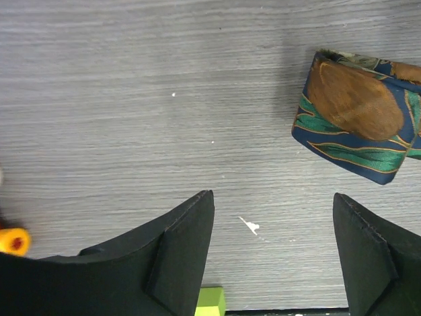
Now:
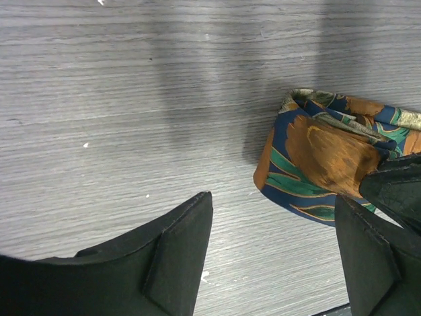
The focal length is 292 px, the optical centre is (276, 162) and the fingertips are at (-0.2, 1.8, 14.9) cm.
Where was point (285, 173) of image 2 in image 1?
[305, 111]
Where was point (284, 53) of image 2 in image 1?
[327, 21]
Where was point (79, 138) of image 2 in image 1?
[169, 89]
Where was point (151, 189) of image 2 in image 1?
[215, 136]
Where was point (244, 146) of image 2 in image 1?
[291, 106]
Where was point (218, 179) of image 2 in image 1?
[269, 135]
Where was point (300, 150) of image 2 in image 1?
[315, 89]
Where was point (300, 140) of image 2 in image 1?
[316, 79]
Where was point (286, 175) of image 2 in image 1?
[305, 113]
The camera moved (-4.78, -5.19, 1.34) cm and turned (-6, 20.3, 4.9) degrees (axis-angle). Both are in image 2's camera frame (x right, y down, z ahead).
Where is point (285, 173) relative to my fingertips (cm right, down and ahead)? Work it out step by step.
Same point in image 1: (305, 111)
Lens distortion: small
Without the rotation = (305, 111) rotated by (6, -20.3, -4.9) degrees = (193, 79)
Shift in y = 79 - 173 = -94 px
Pixels from centre = 79 - 162 = -83 px
Depth = (focal length · move down - pixels from centre · move ahead) / shift = (292 · (-5.19) - (-83) · 1.34) / (-94) = (-1515.48 - (-111.22)) / (-94) = -1404.26 / (-94) = 14.9 cm
Right of the camera = (x - centre x) · depth / focal length = (285 - 276) · 14.9 / 292 = 0.5 cm
Down from the camera = (y - centre y) · depth / focal length = (173 - 162) · 14.9 / 292 = 0.6 cm
Offset = (right, down, depth) - fingertips = (0.5, 0.6, 14.9) - (-0.2, 1.8, 14.9) = (0.7, -1.2, 0.0) cm
Between the fingers? maybe
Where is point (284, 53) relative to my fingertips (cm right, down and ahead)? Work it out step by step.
Same point in image 1: (327, 21)
Lens distortion: small
Without the rotation = (327, 21) rotated by (6, -20.3, -4.9) degrees = (208, -20)
Shift in x = 208 - 284 = -76 px
Pixels from centre = 208 - 276 = -68 px
Depth = (focal length · move right - pixels from centre · move ahead) / shift = (292 · (-4.78) - (-68) · 1.34) / (-76) = (-1395.76 - (-91.12)) / (-76) = -1304.64 / (-76) = 17.2 cm
Right of the camera = (x - centre x) · depth / focal length = (284 - 276) · 17.2 / 292 = 0.5 cm
Down from the camera = (y - centre y) · depth / focal length = (53 - 162) · 17.2 / 292 = -6.4 cm
Offset = (right, down, depth) - fingertips = (0.5, -6.4, 17.2) - (-0.2, 1.8, 14.9) = (0.7, -8.2, 2.3) cm
Between the fingers? no
